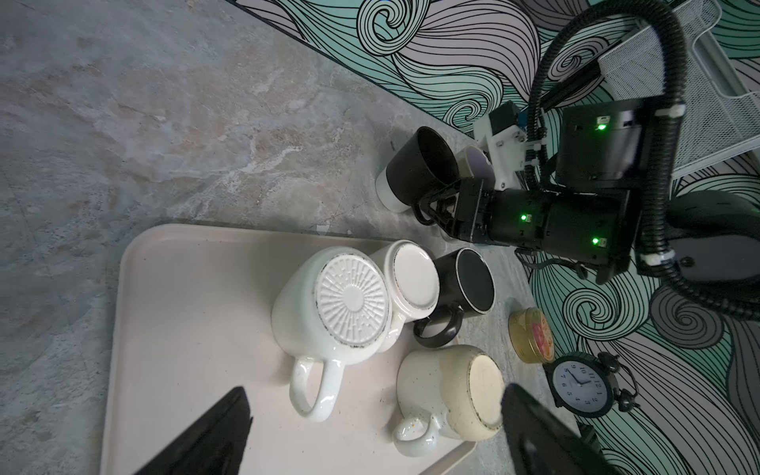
Which way could the black mug seen at x=468, y=292 slide in the image and risk hitting the white mug seen at x=331, y=312, right or left?
Left.

Would the camera flash's light be weaker by the time it reached the white mug seen at x=331, y=312 than at the black mug seen at x=468, y=292?
No.

If an outpainting tool extended the scene outward past the black mug seen at x=468, y=292, away from the white mug seen at x=331, y=312, which border would grow, left or right?
Right.

